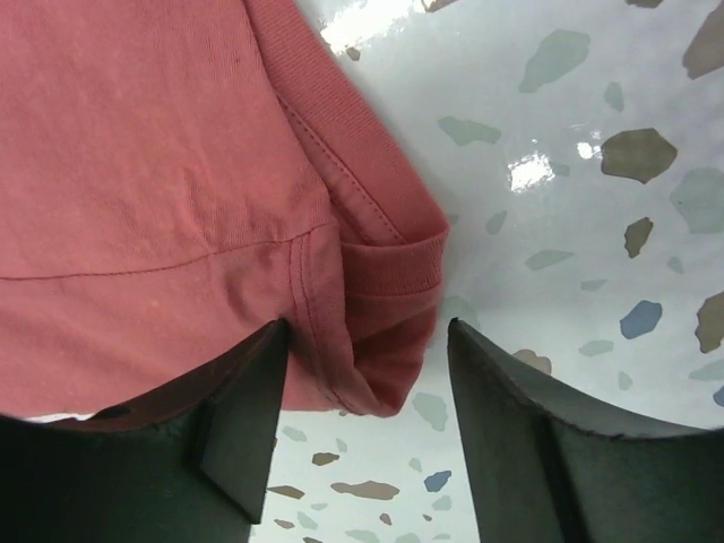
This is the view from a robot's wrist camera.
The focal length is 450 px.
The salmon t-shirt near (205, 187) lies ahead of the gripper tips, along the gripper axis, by 3.3cm.
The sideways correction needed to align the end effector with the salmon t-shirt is 5.3cm left.
